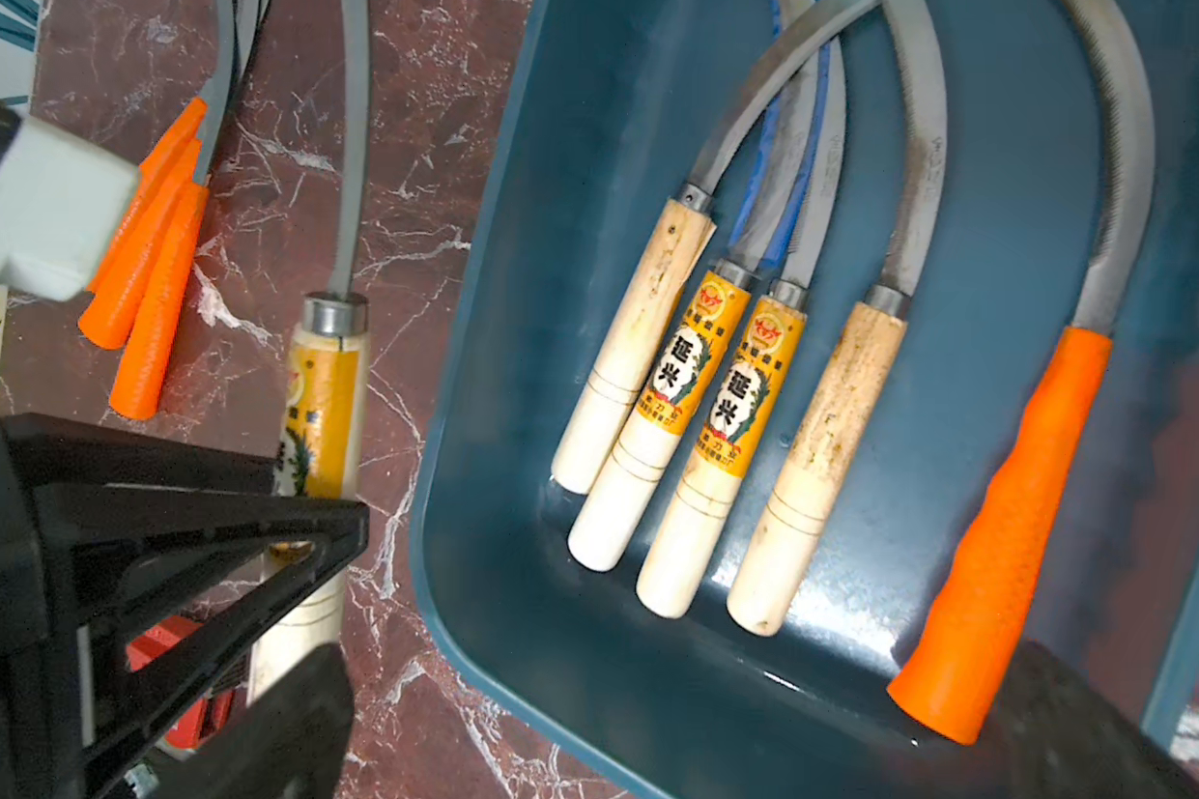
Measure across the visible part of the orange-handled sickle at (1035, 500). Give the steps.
True span: about 14.2 cm
Edge pixels: (926, 724), (1111, 348)
Span in the image = sqrt((1111 - 926)^2 + (724 - 348)^2) = 419 px
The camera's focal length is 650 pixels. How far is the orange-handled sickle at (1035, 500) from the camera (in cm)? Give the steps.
Distance = focal length * true span / span in the image = 650 * 14.2 / 419 = 22.0 cm
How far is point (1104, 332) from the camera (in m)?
0.233
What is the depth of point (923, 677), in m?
0.238
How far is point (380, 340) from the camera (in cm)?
36.1
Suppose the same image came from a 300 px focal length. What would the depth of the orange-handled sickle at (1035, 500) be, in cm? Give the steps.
Distance = focal length * true span / span in the image = 300 * 14.2 / 419 = 10.2 cm
